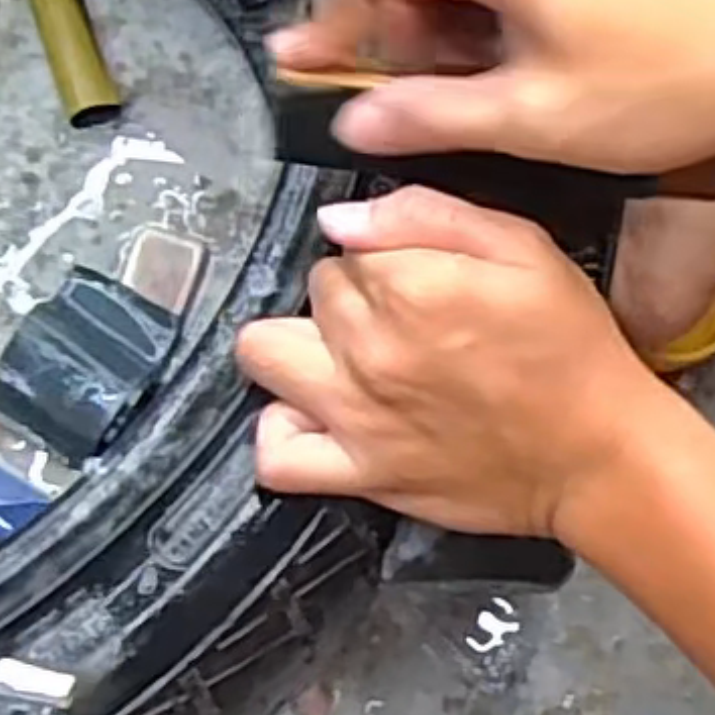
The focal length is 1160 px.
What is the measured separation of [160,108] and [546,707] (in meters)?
0.396

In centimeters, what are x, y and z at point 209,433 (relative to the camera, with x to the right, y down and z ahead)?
(-4.7, 2.4, 36.1)

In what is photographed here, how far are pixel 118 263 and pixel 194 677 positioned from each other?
34.3 cm

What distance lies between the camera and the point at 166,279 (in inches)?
24.97

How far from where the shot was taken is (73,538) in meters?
0.354

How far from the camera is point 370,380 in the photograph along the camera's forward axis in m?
0.328

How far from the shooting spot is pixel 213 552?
349 mm

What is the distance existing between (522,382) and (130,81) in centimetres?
43.6

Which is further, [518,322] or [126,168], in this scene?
[126,168]

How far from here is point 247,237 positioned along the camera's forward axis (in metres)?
0.657

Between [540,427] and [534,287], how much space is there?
0.039 metres

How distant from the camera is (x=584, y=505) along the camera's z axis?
33.8 centimetres

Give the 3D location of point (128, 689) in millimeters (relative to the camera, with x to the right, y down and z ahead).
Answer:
(-68, 98, 336)

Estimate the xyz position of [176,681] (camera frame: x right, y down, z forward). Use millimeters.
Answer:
(-54, 97, 342)

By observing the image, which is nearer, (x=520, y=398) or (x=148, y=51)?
(x=520, y=398)

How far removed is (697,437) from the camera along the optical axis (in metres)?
0.330

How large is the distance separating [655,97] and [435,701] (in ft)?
1.191

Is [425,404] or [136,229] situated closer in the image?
[425,404]

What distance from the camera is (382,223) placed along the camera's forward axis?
33.5cm

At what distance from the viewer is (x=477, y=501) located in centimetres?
35.2

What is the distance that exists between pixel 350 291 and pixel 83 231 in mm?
348
